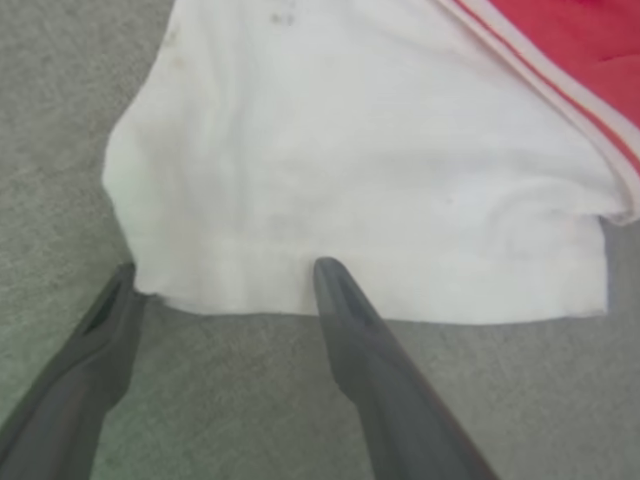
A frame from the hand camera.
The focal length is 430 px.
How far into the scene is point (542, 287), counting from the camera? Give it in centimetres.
~12.9 centimetres.
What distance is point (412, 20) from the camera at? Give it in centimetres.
~11.9 centimetres.
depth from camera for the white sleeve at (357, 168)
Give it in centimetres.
~11.5 centimetres.
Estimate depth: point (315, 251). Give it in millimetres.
~111 millimetres.
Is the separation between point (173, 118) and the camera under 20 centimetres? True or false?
True.
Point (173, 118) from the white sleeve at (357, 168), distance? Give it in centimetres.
~4.9 centimetres.
